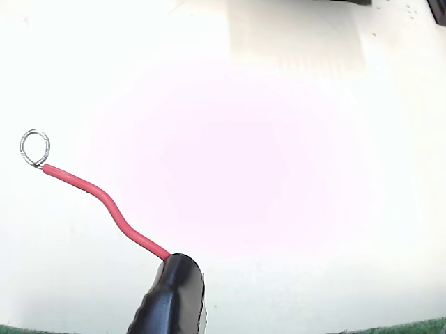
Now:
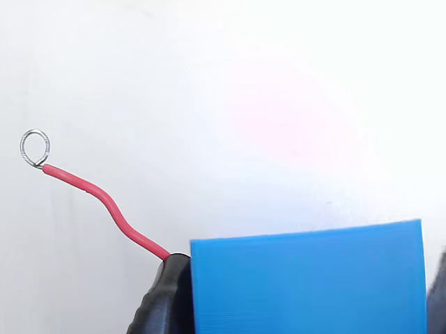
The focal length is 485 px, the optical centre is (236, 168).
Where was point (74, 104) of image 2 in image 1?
out of view
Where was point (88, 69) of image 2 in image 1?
out of view
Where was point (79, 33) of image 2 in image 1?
out of view
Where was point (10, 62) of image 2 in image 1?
out of view
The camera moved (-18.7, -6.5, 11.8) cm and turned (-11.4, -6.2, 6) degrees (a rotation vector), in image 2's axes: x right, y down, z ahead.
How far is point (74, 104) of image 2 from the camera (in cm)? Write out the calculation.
Match in image 1: out of view, so can't triangulate
Depth ≈ 17.1 cm
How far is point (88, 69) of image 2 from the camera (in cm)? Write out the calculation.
Match in image 1: out of view, so can't triangulate
Depth ≈ 17.4 cm
